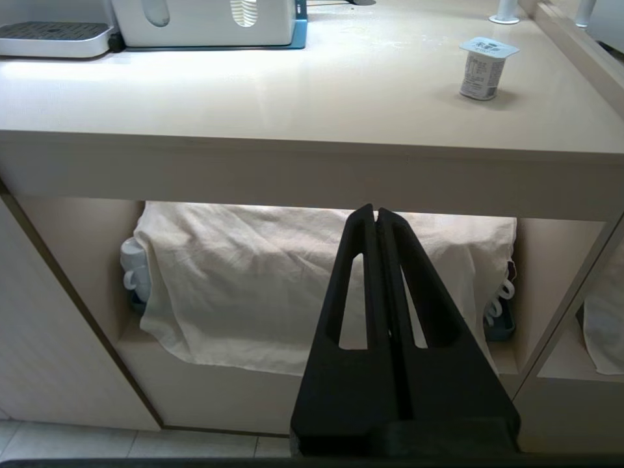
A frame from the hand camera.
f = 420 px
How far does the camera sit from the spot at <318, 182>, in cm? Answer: 52.7
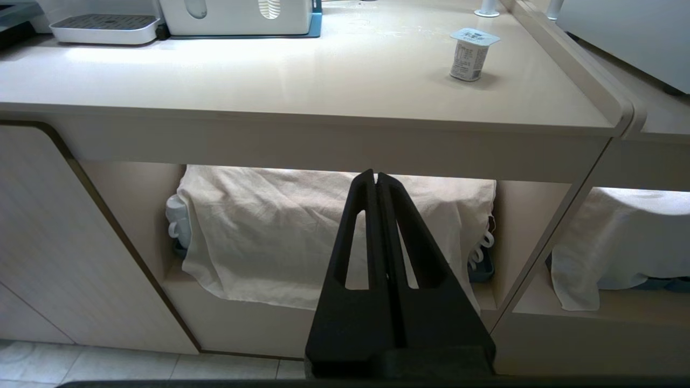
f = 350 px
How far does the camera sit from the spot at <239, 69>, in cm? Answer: 59.2
